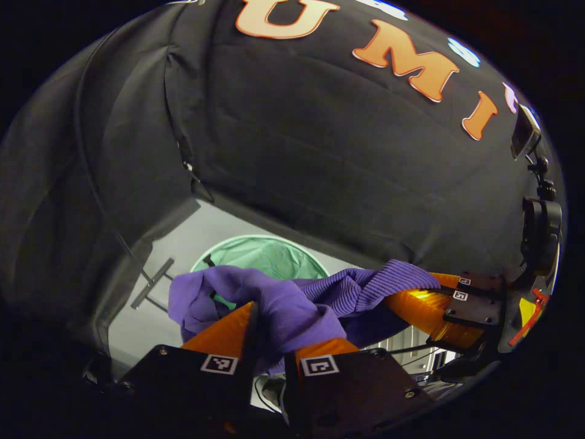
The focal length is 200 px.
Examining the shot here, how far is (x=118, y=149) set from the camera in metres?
0.39

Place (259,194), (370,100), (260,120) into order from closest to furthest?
1. (370,100)
2. (260,120)
3. (259,194)

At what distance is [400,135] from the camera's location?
1.760ft

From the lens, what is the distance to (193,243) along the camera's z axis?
2.291 ft

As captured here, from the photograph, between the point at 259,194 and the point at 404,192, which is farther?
the point at 259,194

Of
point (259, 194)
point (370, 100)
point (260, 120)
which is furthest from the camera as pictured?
point (259, 194)

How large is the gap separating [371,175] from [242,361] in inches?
28.53

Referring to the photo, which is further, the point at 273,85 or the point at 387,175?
the point at 387,175

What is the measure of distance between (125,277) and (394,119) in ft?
3.71

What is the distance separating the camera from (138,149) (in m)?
0.46

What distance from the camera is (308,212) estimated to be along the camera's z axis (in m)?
0.85

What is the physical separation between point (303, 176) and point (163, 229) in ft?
1.99

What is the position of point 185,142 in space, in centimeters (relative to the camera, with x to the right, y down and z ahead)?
(-46.1, -39.2, 70.2)

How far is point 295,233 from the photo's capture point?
0.91 metres

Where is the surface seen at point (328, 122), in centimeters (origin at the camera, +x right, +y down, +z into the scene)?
(12.5, -36.1, 56.5)

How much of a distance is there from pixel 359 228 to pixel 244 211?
0.54 m

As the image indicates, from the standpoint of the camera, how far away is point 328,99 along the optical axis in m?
0.50

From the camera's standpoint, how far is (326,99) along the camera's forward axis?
19.84 inches

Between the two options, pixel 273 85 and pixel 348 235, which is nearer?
pixel 273 85

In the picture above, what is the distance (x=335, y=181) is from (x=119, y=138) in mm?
792

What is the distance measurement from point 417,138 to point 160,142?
0.93m

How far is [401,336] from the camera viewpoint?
463mm

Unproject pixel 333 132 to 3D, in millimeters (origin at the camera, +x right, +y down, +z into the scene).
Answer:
(144, -332, 585)
